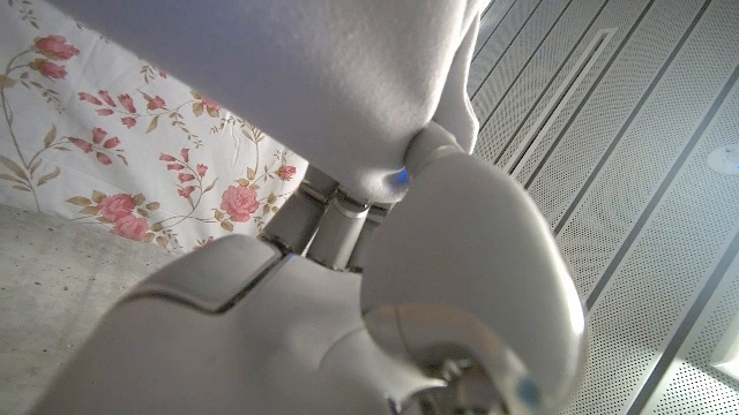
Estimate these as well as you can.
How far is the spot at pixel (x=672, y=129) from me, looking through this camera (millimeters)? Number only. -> 968
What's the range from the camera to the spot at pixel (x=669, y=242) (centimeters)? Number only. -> 83.3
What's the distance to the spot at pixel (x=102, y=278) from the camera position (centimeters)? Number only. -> 54.4
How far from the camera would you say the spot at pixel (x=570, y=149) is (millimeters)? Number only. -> 1147
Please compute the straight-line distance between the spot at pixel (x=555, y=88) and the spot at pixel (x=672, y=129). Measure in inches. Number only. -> 20.1
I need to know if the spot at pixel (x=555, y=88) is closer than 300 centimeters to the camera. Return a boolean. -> true
